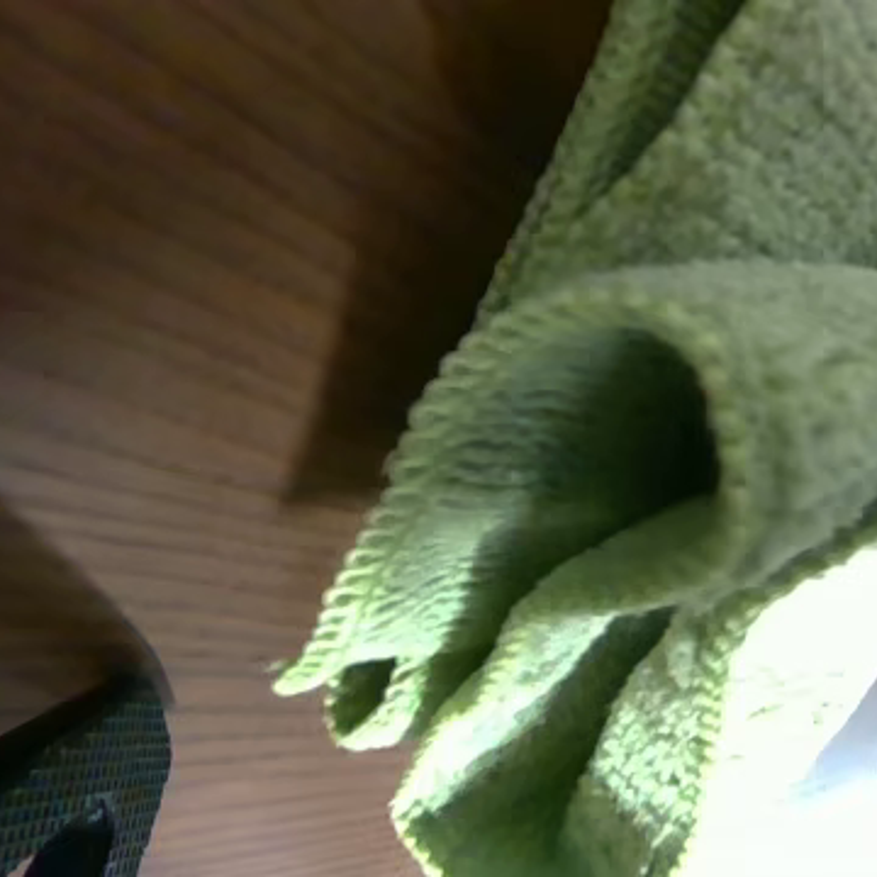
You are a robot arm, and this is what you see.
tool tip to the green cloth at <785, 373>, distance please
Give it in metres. Close to 0.059 metres.
